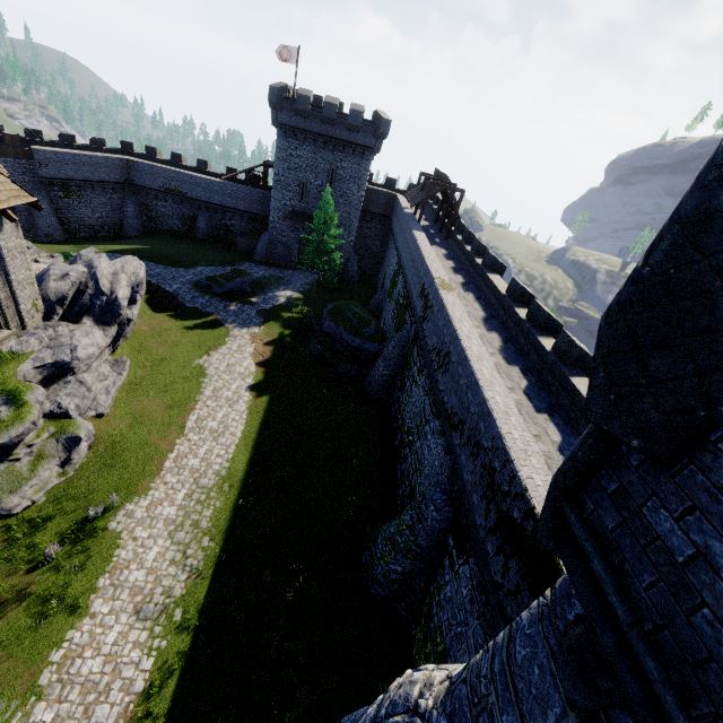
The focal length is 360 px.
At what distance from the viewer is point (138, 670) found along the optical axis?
1172cm

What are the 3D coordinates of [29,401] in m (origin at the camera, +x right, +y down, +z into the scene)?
(-13.68, 1.65, 14.91)

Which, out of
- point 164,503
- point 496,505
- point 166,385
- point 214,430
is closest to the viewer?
point 496,505

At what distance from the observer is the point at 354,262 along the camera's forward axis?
143 feet

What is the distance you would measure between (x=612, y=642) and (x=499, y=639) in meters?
2.40

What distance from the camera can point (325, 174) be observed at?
1513 inches

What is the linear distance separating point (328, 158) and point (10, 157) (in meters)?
30.3

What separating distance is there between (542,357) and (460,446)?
6.11 m

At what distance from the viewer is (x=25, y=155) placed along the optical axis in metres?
35.2

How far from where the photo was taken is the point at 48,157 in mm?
36062

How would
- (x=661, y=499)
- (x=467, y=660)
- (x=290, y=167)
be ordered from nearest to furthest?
1. (x=661, y=499)
2. (x=467, y=660)
3. (x=290, y=167)

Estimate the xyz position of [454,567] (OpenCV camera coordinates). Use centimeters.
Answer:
(310, 685, 1202)

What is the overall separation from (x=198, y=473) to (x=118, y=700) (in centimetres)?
847

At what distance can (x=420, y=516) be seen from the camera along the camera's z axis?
13.5 metres

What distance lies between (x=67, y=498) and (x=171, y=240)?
3466 centimetres

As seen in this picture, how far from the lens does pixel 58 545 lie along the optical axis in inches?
532

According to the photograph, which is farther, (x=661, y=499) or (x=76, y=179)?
(x=76, y=179)

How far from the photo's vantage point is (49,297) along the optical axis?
18406mm

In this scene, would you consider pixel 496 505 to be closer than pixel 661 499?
No

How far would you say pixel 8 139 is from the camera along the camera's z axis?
1335 inches

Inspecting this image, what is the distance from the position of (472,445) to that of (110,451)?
55.9 feet

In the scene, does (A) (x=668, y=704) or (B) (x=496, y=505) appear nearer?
(A) (x=668, y=704)

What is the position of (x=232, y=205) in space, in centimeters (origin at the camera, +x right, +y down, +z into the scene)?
(-1541, -1864, 4306)
